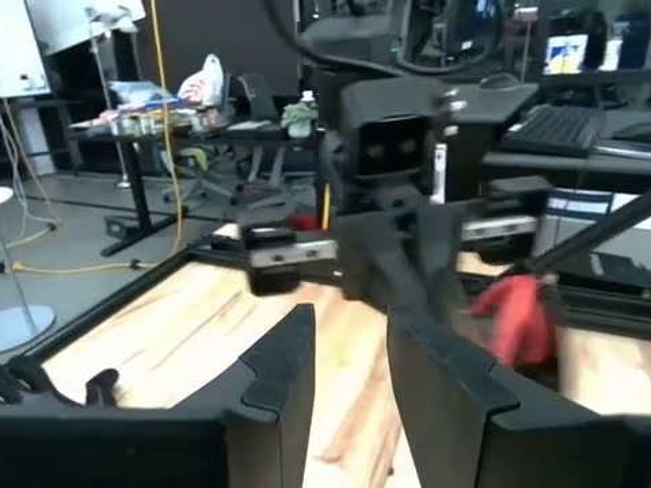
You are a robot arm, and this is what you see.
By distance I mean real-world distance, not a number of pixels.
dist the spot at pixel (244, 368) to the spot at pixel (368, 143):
0.18 m
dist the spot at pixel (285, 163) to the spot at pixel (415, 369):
3.11 m
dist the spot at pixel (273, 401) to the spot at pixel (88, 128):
2.81 m
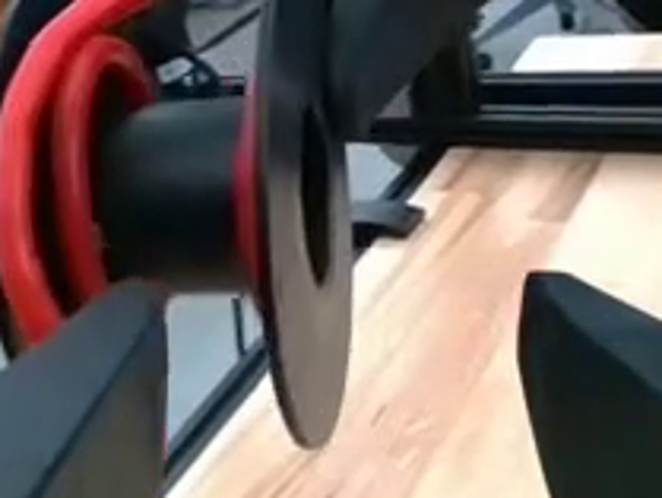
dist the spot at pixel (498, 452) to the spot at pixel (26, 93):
0.32 m
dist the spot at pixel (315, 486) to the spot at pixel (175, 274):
0.30 m
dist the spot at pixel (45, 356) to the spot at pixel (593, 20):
2.90 m
